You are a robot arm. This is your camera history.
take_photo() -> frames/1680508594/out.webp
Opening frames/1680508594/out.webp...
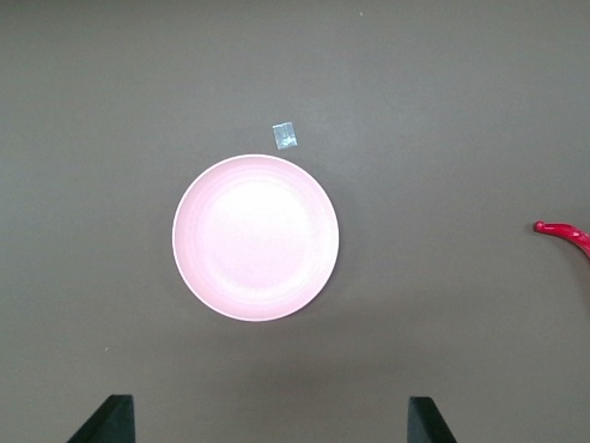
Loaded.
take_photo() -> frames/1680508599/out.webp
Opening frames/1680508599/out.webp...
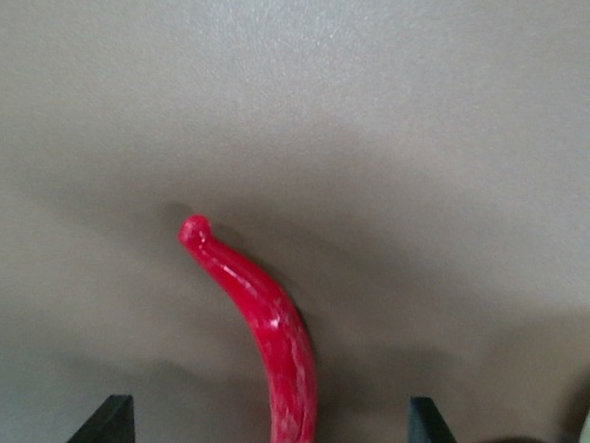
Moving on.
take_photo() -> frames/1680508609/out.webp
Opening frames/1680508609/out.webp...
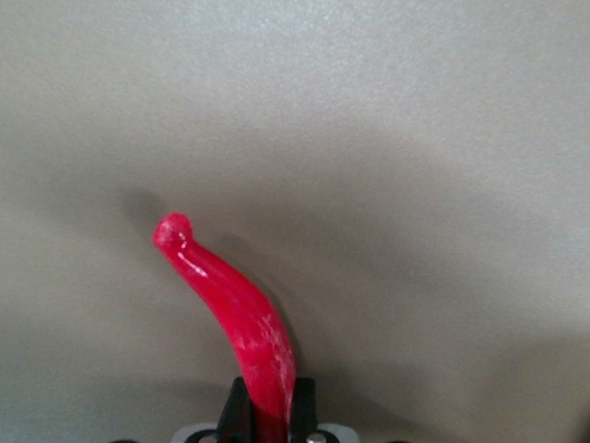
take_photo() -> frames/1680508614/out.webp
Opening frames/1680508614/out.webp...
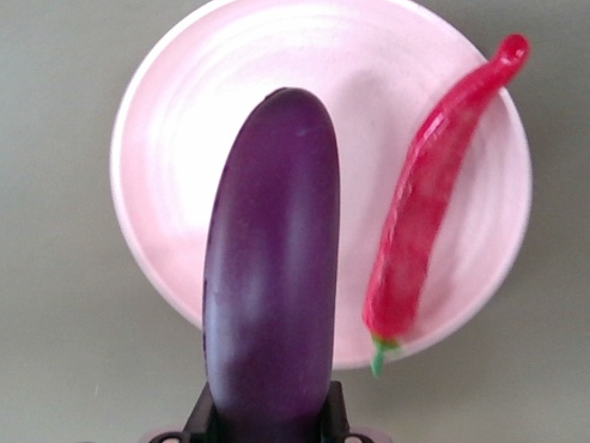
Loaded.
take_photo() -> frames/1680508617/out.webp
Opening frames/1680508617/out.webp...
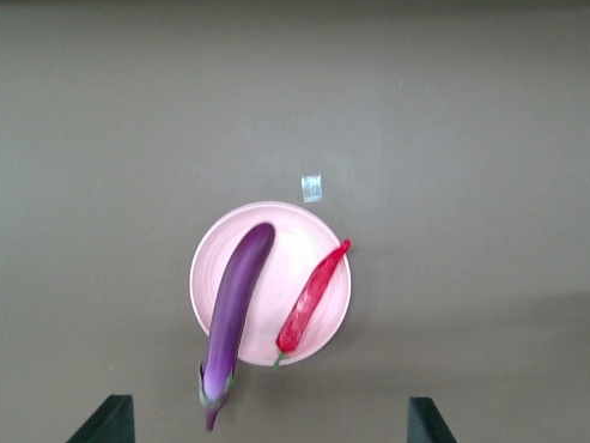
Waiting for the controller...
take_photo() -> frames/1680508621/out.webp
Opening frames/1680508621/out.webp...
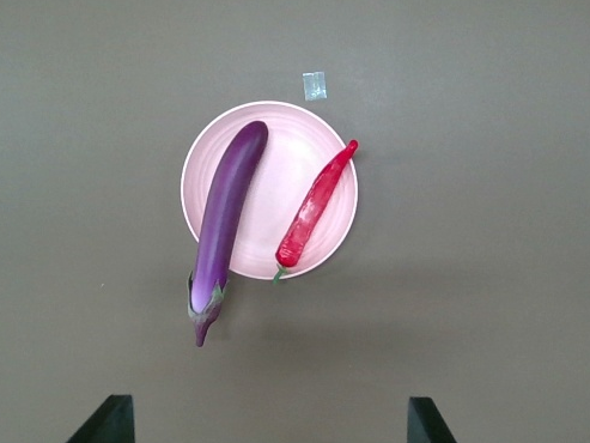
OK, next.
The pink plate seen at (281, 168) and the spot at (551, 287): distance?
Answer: 33.6 centimeters.
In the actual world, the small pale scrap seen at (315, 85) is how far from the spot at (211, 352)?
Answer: 33.7 centimeters.
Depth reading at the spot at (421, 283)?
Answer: 53.3 centimeters.
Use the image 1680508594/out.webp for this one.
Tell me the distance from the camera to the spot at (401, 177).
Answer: 55.7 centimeters.
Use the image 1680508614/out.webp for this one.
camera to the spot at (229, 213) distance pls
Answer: 12.0 centimeters.
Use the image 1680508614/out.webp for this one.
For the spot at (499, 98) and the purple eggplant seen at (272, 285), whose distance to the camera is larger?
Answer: The spot at (499, 98).
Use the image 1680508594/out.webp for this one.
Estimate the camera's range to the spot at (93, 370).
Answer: 58.0 centimeters.
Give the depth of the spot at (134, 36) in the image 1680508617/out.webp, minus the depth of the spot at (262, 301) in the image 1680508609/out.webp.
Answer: 45.3 centimeters.
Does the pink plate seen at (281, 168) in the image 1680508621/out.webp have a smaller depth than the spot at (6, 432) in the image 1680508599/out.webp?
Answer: No.
